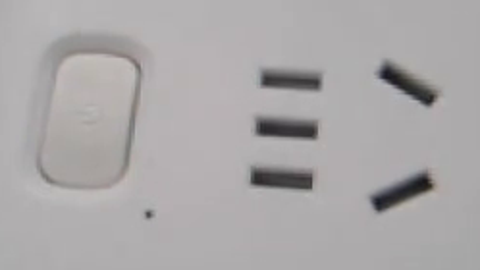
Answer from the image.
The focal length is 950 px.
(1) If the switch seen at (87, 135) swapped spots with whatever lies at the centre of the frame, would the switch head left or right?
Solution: Right.
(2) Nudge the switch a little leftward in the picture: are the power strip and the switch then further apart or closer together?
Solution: Further apart.
